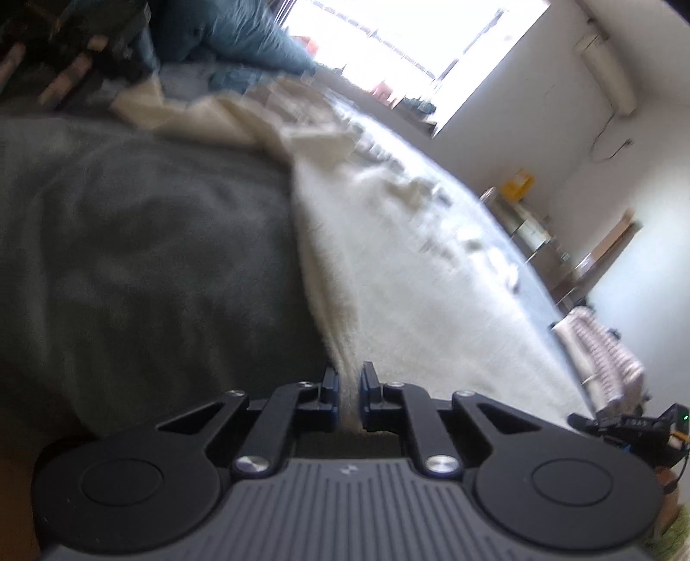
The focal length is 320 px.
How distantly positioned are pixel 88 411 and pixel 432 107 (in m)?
2.876

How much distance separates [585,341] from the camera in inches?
23.97

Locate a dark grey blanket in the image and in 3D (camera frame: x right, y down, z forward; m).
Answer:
(129, 259), at (-0.143, -0.024, 0.173)

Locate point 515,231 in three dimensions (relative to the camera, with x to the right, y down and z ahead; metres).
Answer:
(1.189, -0.459, 2.048)

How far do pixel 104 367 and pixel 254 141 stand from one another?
13.58 inches

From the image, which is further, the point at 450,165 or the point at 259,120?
the point at 450,165

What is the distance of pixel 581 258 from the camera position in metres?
1.937

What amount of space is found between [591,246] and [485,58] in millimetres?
1724

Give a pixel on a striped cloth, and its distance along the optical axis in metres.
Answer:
[603, 358], 0.554 metres

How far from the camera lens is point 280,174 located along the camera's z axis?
14.81 inches

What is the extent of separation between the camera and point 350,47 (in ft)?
7.327

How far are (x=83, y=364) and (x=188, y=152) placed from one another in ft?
0.817

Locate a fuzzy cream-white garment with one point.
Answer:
(388, 267)

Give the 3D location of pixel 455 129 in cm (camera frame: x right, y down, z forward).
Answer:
(80.3, -125.3, 209.5)

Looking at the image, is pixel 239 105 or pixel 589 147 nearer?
pixel 239 105

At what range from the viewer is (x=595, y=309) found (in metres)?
1.710

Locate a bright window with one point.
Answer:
[410, 43]

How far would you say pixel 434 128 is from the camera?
2206 mm

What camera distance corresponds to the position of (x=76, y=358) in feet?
0.400

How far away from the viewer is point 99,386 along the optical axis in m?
0.125

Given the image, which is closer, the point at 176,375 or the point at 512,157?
the point at 176,375
